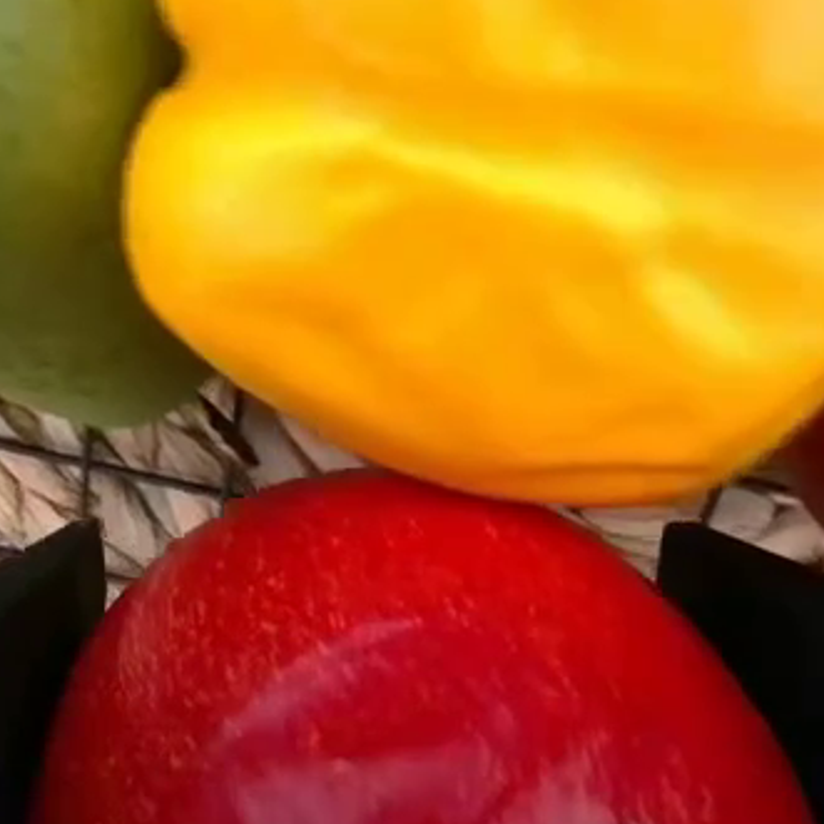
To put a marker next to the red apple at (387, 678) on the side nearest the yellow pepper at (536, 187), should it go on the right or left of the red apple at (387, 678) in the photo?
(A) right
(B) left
A
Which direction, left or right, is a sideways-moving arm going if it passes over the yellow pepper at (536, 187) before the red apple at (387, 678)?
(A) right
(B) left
B
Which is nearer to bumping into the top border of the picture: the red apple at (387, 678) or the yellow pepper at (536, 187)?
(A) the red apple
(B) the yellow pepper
B
